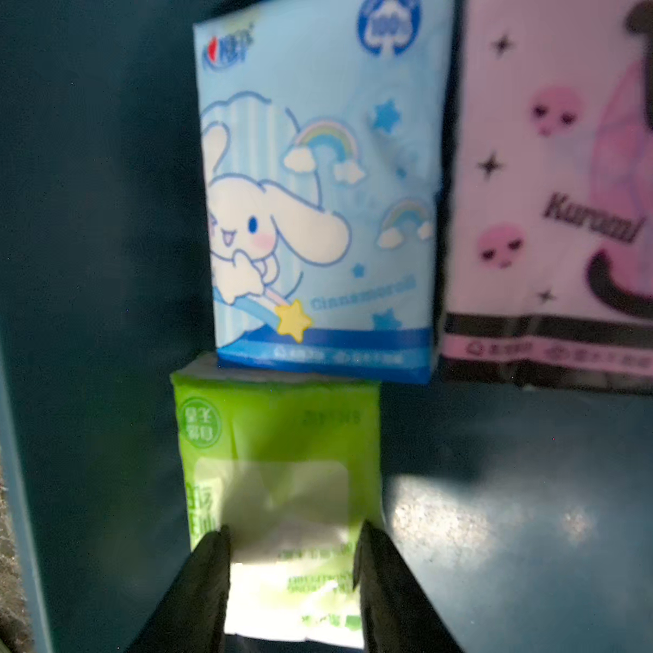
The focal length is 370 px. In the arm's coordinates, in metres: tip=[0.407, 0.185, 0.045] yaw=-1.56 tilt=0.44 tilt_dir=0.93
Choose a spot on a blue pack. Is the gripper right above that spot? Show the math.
Blue pack: at (314, 198)
Going straight down, the gripper lands at: (292, 544)
Gap right in the image ~ 0.006 m
Gap up in the image ~ 0.079 m
Image right, in the arm's axes = (cos(yaw), sin(yaw)) = (cos(-1.56), sin(-1.56)) = (0.011, -1.000)
Image up, in the arm's axes = (-sin(yaw), cos(yaw)) = (1.000, 0.011)
Move = gap right * image right + gap up * image up = 0.006 * (0.011, -1.000) + 0.079 * (1.000, 0.011) = (0.079, -0.005) m
Goal = tip + move = (0.407, 0.185) + (0.079, -0.005) = (0.486, 0.180) m
Length of the move = sqrt(0.079**2 + (-0.005)**2) = 0.079 m
Lined up (within 0.02 m)? 0.079 >= 0.02, so no
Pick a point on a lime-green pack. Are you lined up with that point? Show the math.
Lime-green pack: at (275, 442)
Going straight down, the gripper lands at: (292, 544)
Gap right in the image ~ -0.002 m
Gap up in the image ~ 0.029 m
Image right, in the arm's axes = (cos(yaw), sin(yaw)) = (cos(-1.56), sin(-1.56)) = (0.011, -1.000)
Image up, in the arm's axes = (-sin(yaw), cos(yaw)) = (1.000, 0.011)
Move = gap right * image right + gap up * image up = -0.002 * (0.011, -1.000) + 0.029 * (1.000, 0.011) = (0.029, 0.002) m
Goal = tip + move = (0.407, 0.185) + (0.029, 0.002) = (0.436, 0.187) m
Length of the move = sqrt(0.029**2 + 0.002**2) = 0.029 m
Lined up (within 0.02 m)? 0.029 >= 0.02, so no
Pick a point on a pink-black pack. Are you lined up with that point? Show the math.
Pink-black pack: at (621, 198)
Going straight down, the gripper lands at: (292, 544)
Gap right in the image ~ 0.056 m
Gap up in the image ~ 0.076 m
Image right, in the arm's axes = (cos(yaw), sin(yaw)) = (cos(-1.56), sin(-1.56)) = (0.011, -1.000)
Image up, in the arm's axes = (-sin(yaw), cos(yaw)) = (1.000, 0.011)
Move = gap right * image right + gap up * image up = 0.056 * (0.011, -1.000) + 0.076 * (1.000, 0.011) = (0.077, -0.055) m
Goal = tip + move = (0.407, 0.185) + (0.077, -0.055) = (0.484, 0.130) m
Length of the move = sqrt(0.077**2 + (-0.055)**2) = 0.095 m
Lined up (within 0.02 m)? 0.095 >= 0.02, so no
